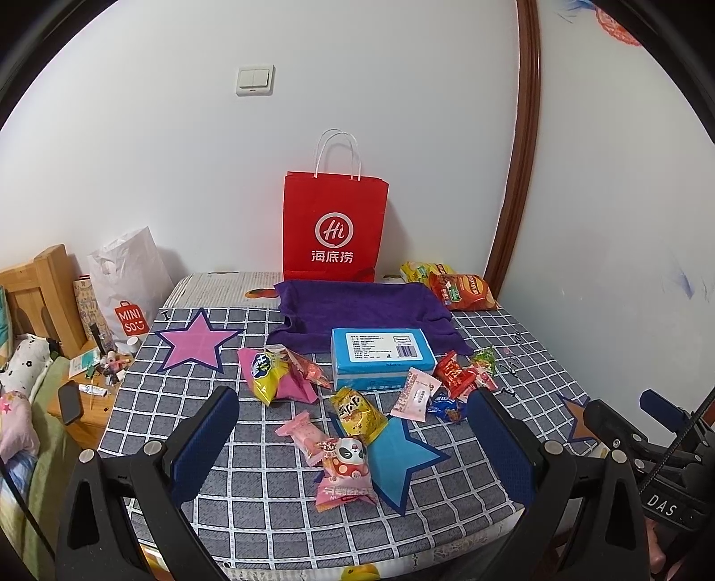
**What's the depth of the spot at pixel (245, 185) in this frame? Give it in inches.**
I'd say 23.5 inches.

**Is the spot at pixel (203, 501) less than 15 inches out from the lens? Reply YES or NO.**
YES

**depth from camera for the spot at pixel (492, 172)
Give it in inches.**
Close to 27.8 inches.

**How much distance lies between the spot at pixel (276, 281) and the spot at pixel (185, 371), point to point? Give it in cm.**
~36.0 centimetres

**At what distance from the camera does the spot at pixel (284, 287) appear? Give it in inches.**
I'd estimate 23.5 inches.

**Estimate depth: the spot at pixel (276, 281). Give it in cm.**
That's 69.0 centimetres.

